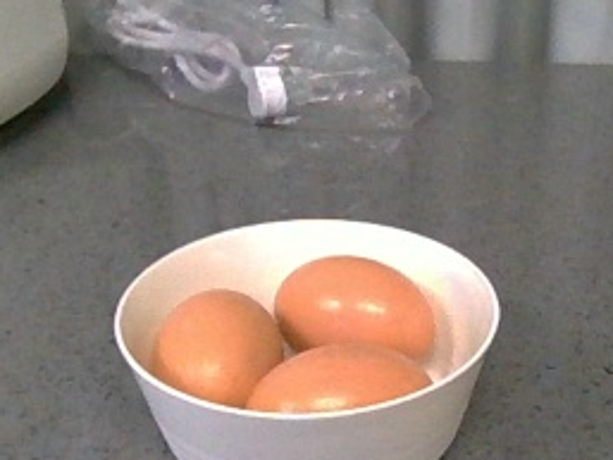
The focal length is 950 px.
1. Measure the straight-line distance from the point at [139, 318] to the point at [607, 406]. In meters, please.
0.160 m
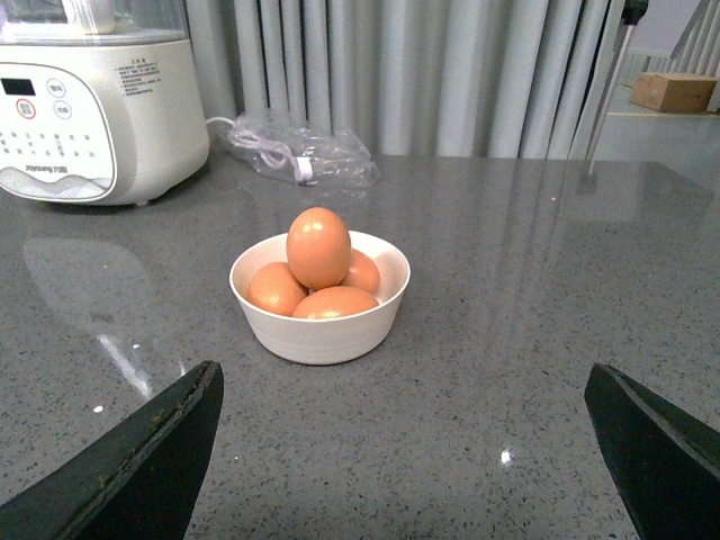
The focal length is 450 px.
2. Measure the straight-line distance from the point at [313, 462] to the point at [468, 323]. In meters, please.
0.155 m
